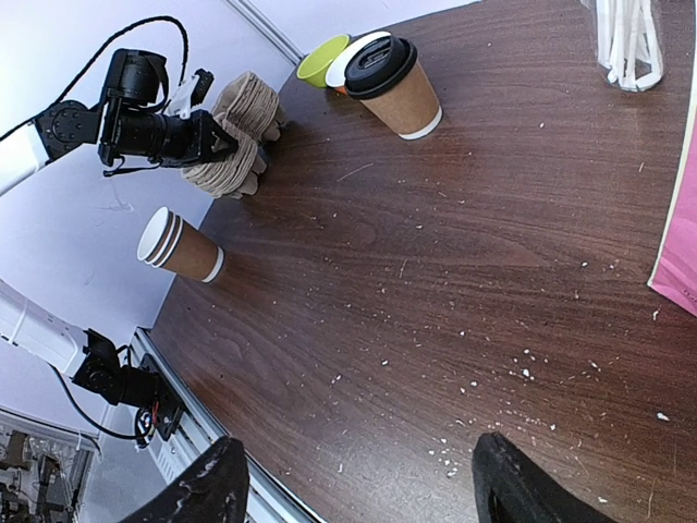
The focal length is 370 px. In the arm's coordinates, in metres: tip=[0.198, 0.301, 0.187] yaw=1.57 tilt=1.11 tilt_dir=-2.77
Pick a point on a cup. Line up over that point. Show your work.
Cup: at (386, 75)
Where the gripper would land: (512, 453)
Offset right in the image ≈ -0.016 m
Offset up in the image ≈ 0.328 m
Image right, in the arm's axes = (cos(yaw), sin(yaw)) = (cos(1.57), sin(1.57)) = (0.001, 1.000)
Image up, in the arm's axes = (-sin(yaw), cos(yaw)) = (-1.000, 0.001)
Move = offset right × image right + offset up × image up = -0.016 × (0.001, 1.000) + 0.328 × (-1.000, 0.001) = (-0.328, -0.016) m
Goal = tip + move = (0.198, 0.301) + (-0.328, -0.016) = (-0.130, 0.285) m
Length of the move = √((-0.328)² + (-0.016)²) = 0.328 m
Lined up already (within 0.02 m)? 0.328 ≥ 0.02, so no
